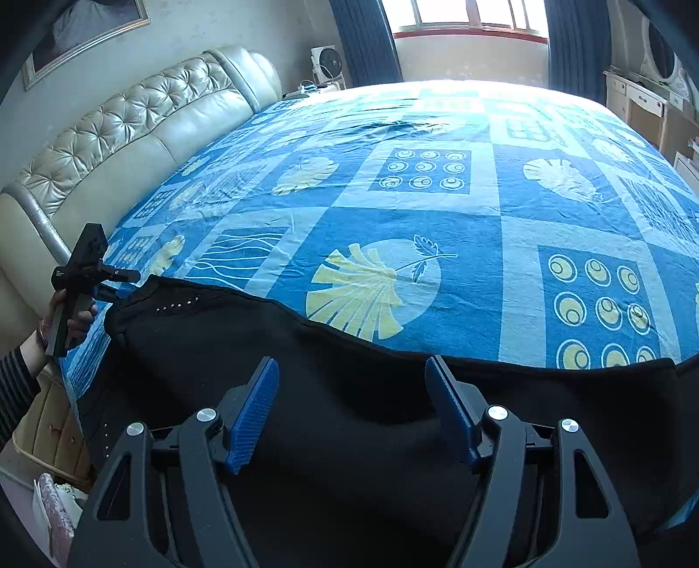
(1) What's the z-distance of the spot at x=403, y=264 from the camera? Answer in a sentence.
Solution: Its depth is about 25.3 cm.
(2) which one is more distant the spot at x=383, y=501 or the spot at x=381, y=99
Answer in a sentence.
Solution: That's the spot at x=381, y=99.
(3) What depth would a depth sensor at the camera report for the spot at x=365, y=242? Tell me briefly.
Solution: 28.7 cm or so.
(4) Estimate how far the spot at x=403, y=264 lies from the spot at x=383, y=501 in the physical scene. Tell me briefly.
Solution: Around 20.1 cm, point to point.
